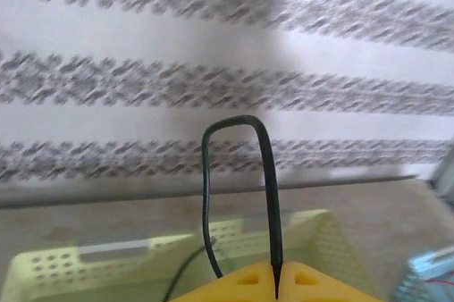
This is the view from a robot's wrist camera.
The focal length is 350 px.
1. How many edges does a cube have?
A cube has 12 edges.
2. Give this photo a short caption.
Gripper holding a dark cable loop
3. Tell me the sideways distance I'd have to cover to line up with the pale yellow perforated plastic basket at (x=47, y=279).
left 27.2 centimeters
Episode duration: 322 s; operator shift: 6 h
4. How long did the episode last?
The episode lasted 322 s.
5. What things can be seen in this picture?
There is a yellow gripper, a bent dark cable, a pale yellow plastic basket, part of a blue object and a patterned wall.
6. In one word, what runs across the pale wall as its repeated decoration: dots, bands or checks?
Bands
